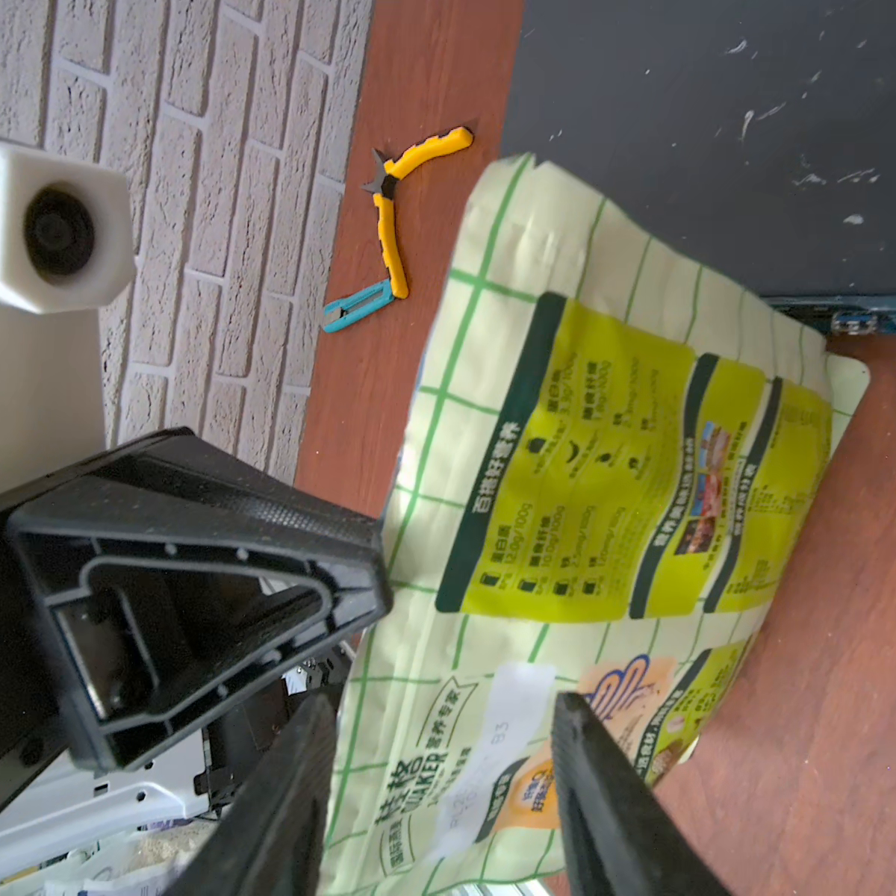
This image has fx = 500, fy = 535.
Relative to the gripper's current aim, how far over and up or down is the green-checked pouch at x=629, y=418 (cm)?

4.2 cm right / 3.4 cm up

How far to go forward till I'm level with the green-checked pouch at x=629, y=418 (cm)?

5.7 cm

